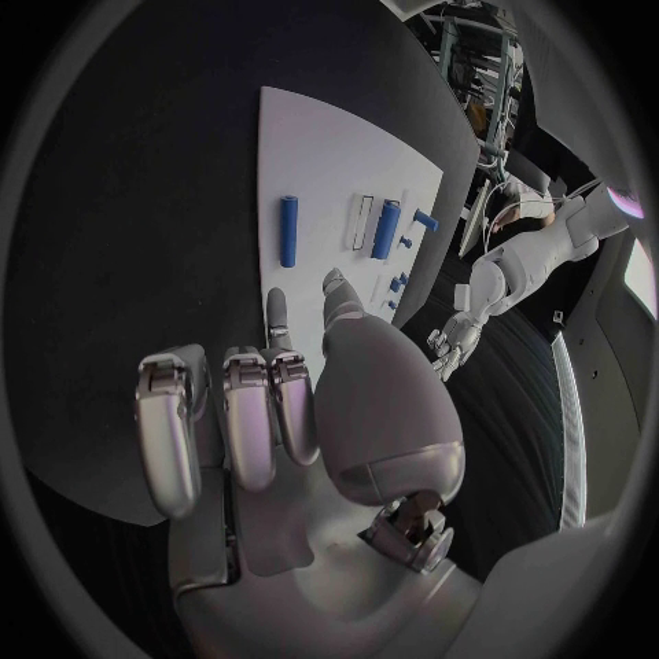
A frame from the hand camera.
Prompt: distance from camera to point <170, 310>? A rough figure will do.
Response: 12 cm

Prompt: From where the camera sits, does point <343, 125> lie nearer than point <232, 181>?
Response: No

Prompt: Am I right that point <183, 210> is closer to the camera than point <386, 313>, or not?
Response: Yes

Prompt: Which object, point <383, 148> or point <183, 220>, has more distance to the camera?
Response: Point <383, 148>

